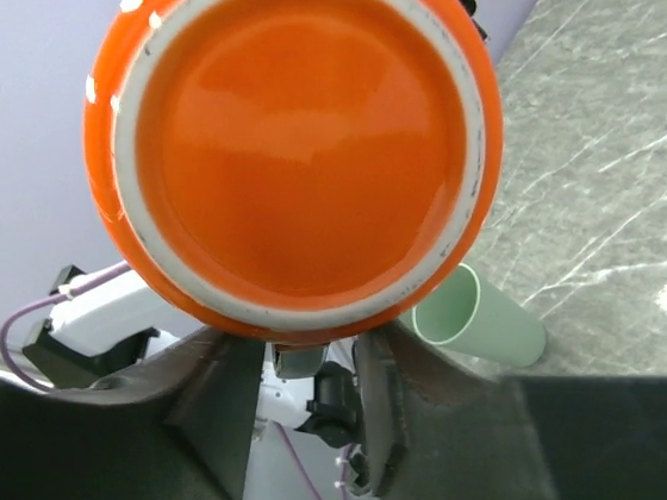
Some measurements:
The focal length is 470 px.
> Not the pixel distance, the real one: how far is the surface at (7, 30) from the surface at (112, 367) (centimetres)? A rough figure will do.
approximately 46 centimetres
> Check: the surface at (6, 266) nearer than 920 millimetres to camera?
yes
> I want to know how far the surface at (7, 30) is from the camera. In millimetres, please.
approximately 576 millimetres
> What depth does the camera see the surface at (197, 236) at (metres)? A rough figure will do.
approximately 0.10 metres
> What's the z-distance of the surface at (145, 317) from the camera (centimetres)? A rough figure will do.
approximately 41 centimetres
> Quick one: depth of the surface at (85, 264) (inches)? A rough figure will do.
approximately 28 inches
